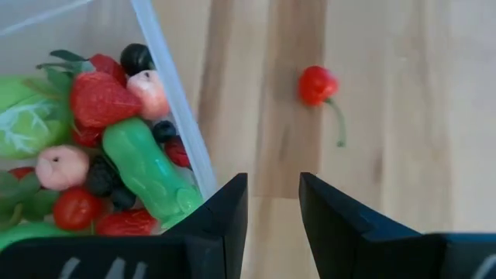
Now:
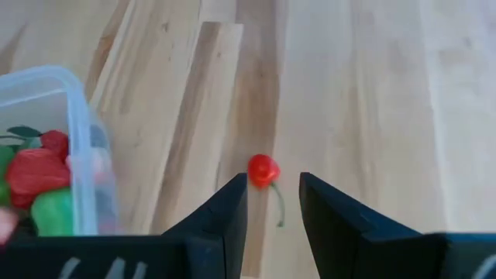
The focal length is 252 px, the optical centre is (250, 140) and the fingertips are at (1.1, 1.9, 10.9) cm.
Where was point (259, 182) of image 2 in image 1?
[311, 99]
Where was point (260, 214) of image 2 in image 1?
[314, 134]
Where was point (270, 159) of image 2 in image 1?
[327, 71]
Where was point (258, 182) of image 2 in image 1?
[310, 99]
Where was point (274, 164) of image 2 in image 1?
[331, 78]
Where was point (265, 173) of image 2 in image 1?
[320, 88]
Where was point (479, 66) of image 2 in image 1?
out of view
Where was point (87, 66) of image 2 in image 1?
out of view
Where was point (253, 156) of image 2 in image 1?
[305, 68]
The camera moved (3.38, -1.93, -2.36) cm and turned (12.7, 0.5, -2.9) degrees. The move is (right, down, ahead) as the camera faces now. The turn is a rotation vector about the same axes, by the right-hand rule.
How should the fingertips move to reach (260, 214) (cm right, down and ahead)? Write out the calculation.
Match in image 1: (314, 134)
Lens distortion: small
Corrected for the turn = (314, 134) rotated by (-12.7, -0.5, 2.9) degrees = (312, 194)
Disparity in x = 312 − 260 = 52 px
Pixels from centre = 312 − 250 = 62 px
Depth = (focal length × move right − pixels from centre × move ahead) / disparity = (252 × 3.38 − 62 × (-2.36)) / 52 = (851.76 − (-146.32)) / 52 = 998.08 / 52 = 19.2 cm
Right of the camera = (x − centre x) × depth / focal length = (260 − 250) × 19.2 / 252 = 0.8 cm
Down from the camera = (y − centre y) × depth / focal length = (214 − 140) × 19.2 / 252 = 5.6 cm
Offset = (right, down, depth) − fingertips = (0.8, 5.6, 19.2) − (1.1, 1.9, 10.9) = (-0.3, 3.7, 8.3) cm
Would closing now pinch that exact spot? no
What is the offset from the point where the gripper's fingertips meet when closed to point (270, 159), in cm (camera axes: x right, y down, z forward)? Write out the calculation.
Match in image 1: (327, 71)
Lens distortion: small
Corrected for the turn = (327, 71) rotated by (-12.7, -0.5, 2.9) degrees = (324, 132)
Disparity in x = 324 − 270 = 54 px
Pixels from centre = 324 − 250 = 74 px
Depth = (focal length × move right − pixels from centre × move ahead) / disparity = (252 × 3.38 − 74 × (-2.36)) / 54 = (851.76 − (-174.64)) / 54 = 1026.4 / 54 = 19.0 cm
Right of the camera = (x − centre x) × depth / focal length = (270 − 250) × 19.0 / 252 = 1.5 cm
Down from the camera = (y − centre y) × depth / focal length = (159 − 140) × 19.0 / 252 = 1.4 cm
Offset = (right, down, depth) − fingertips = (1.5, 1.4, 19.0) − (1.1, 1.9, 10.9) = (0.4, -0.5, 8.1) cm
Would closing now pinch that exact spot? no
